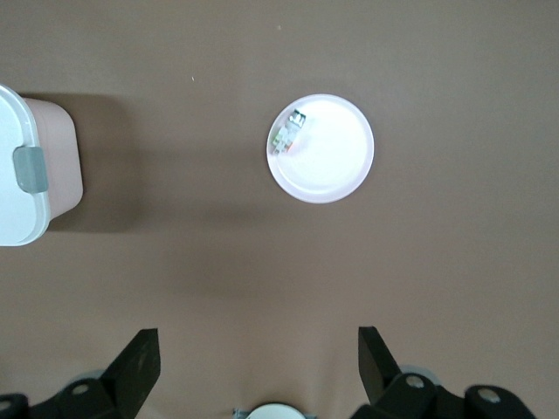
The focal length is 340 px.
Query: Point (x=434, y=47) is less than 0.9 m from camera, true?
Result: yes
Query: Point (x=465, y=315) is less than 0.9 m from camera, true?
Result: yes
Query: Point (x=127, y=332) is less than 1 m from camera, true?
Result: yes
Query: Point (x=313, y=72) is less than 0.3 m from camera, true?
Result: no
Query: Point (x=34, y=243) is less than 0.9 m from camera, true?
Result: yes
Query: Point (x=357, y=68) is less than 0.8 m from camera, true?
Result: yes
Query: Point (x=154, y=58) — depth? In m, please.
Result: 0.578
